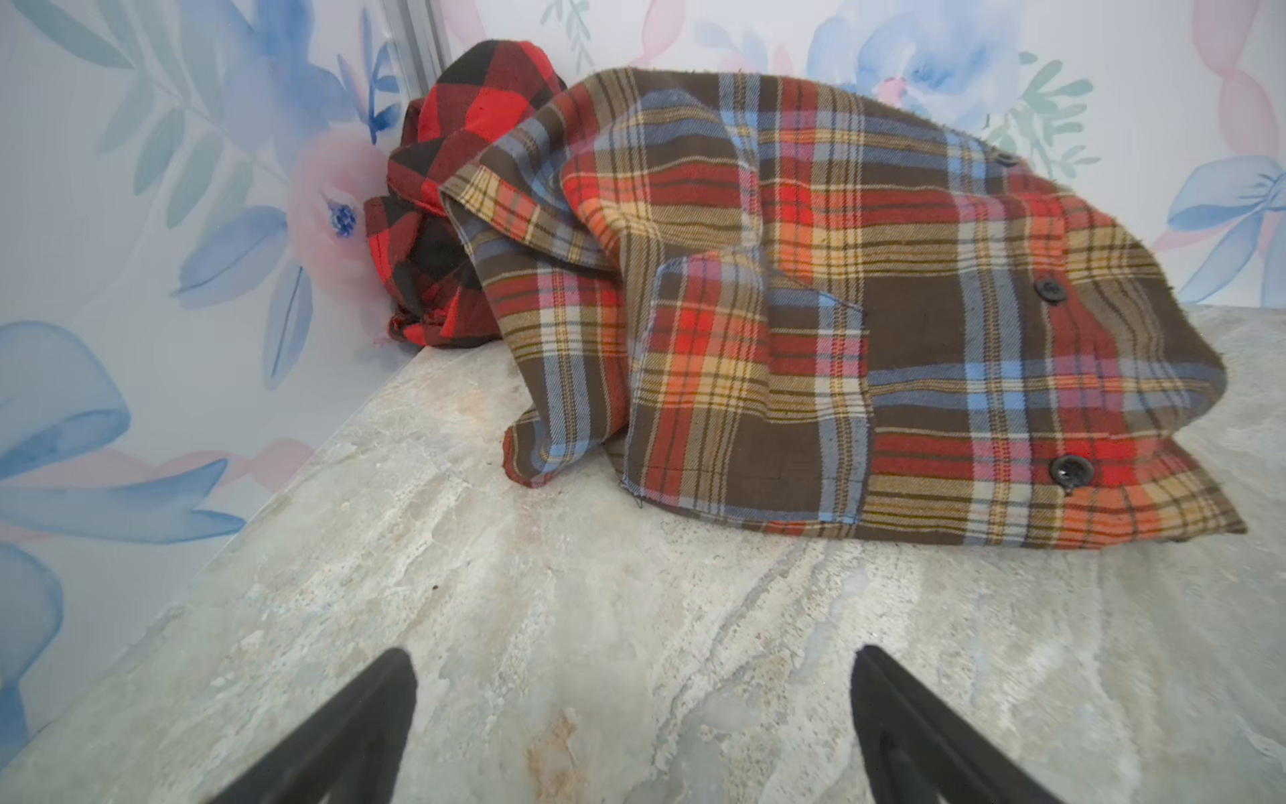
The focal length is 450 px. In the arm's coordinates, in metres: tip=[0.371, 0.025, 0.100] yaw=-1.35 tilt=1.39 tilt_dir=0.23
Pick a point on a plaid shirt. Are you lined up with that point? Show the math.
Plaid shirt: at (788, 286)
Spot straight below the gripper: below the picture
Gap right in the picture ≈ 0.077 m
Gap up in the picture ≈ 0.159 m
Picture right, in the arm's axes = (cos(yaw), sin(yaw)) = (cos(-1.35), sin(-1.35)) = (0.219, -0.976)
Picture up, in the arm's axes = (-sin(yaw), cos(yaw)) = (0.976, 0.219)
Move = gap right · picture right + gap up · picture up = 0.077 · (0.219, -0.976) + 0.159 · (0.976, 0.219) = (0.172, -0.040) m
Goal = tip + move = (0.371, 0.025) + (0.172, -0.040) = (0.543, -0.015) m
Length of the move = √(0.172² + (-0.040)²) = 0.177 m
Lined up (within 0.02 m)? 0.177 ≥ 0.02, so no
